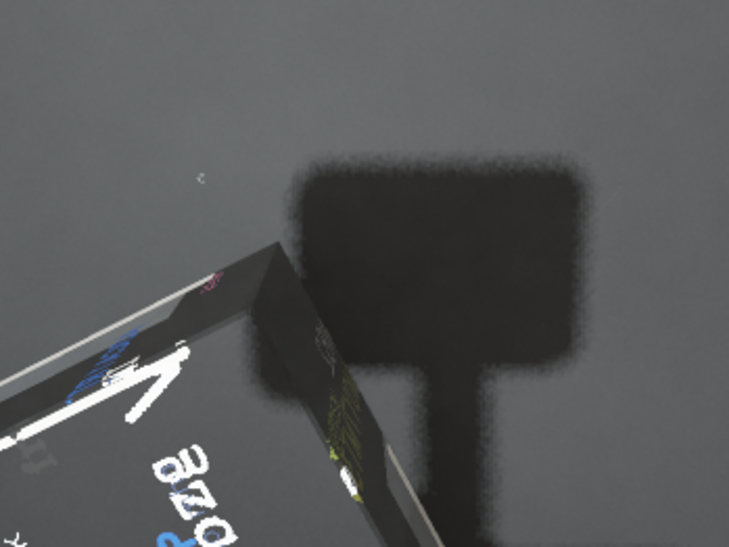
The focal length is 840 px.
whats closer to the camera pixel (550,522) or pixel (155,374) -> Pixel (155,374)
Pixel (103,253) is how far from the camera? -> ~7.3 in
Please compute the straight-line distance between pixel (103,253) and pixel (550,522). -> ~4.9 in
camera to pixel (69,316) distance pls -> ~7.4 in
Which is nearer in depth, pixel (437,67) or pixel (184,420)? -> Pixel (184,420)
Give the 3D distance separating pixel (218,464) and pixel (184,420). -> ~0.4 in
How far off is pixel (437,67) from pixel (155,374)? -> ~3.5 in
